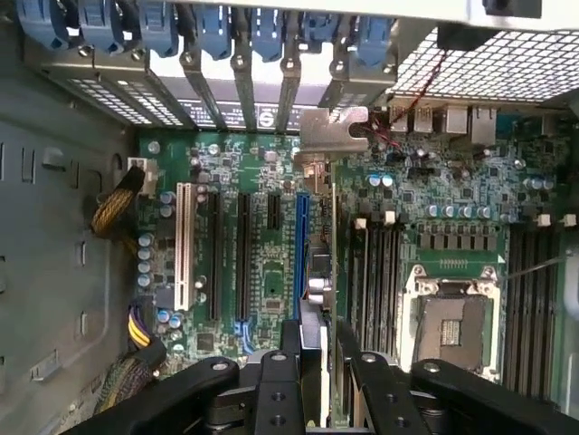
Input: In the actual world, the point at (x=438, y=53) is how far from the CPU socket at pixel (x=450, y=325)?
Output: About 19.6 centimetres
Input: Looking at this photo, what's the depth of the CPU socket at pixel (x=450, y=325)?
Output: About 26.6 centimetres
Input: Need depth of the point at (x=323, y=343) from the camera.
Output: About 12.8 centimetres
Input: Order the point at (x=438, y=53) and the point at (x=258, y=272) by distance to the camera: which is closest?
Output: The point at (x=438, y=53)
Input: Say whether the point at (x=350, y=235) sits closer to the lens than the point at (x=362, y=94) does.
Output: Nope
